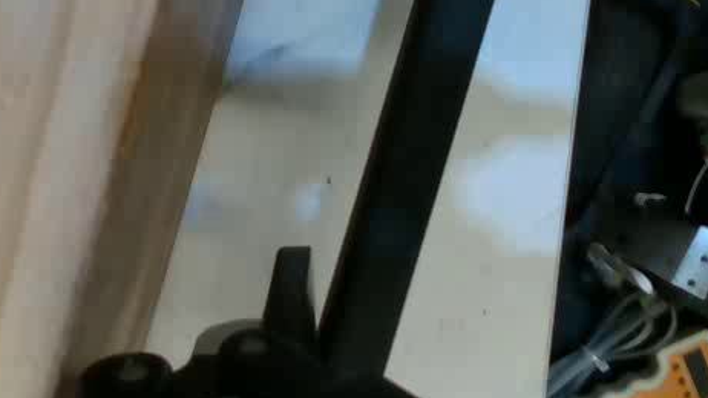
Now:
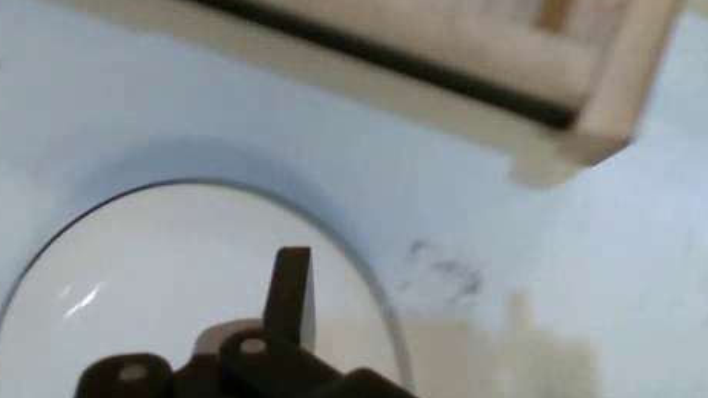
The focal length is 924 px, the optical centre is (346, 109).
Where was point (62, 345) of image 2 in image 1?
out of view
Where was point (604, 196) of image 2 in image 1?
out of view
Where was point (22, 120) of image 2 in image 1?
out of view
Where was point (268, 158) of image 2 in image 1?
out of view
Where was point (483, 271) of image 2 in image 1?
out of view
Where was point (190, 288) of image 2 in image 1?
out of view
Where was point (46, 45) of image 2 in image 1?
out of view
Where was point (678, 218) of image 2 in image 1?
out of view
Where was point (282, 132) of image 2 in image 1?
out of view
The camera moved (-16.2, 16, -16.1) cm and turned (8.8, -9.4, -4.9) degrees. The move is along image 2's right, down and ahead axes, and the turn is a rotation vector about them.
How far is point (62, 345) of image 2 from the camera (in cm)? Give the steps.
Match in image 1: out of view, so can't triangulate
Estimated depth: about 41.5 cm
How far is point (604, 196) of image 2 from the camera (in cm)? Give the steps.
Match in image 1: out of view, so can't triangulate
Estimated depth: about 39.6 cm
